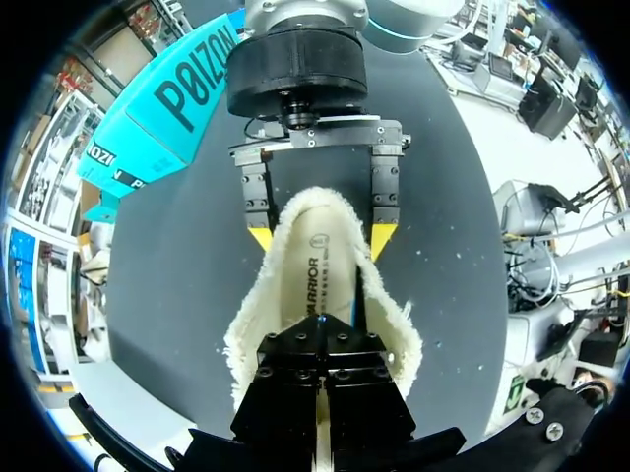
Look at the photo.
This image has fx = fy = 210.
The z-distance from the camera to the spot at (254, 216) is 15.9 centimetres.
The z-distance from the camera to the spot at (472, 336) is 14.8 centimetres.
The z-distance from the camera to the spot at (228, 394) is 17.5 centimetres.
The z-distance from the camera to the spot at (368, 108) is 23.1 centimetres.
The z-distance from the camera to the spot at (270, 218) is 16.1 centimetres.
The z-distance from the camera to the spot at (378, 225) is 14.8 centimetres.
